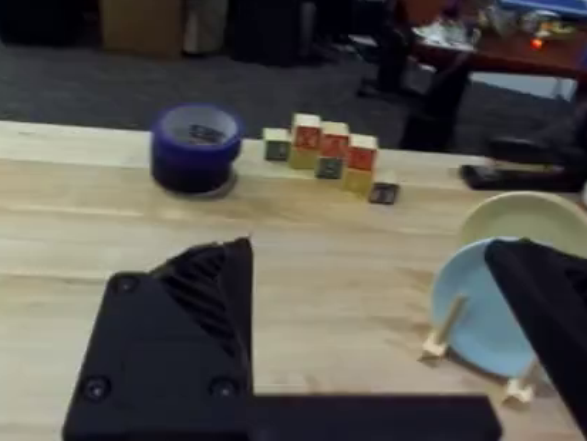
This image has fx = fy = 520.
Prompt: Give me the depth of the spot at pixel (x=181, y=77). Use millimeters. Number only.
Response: 2912

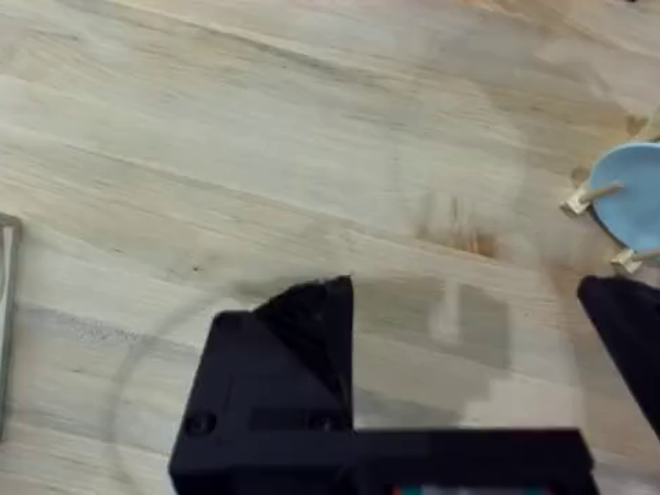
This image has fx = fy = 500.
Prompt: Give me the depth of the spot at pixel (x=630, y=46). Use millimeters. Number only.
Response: 464

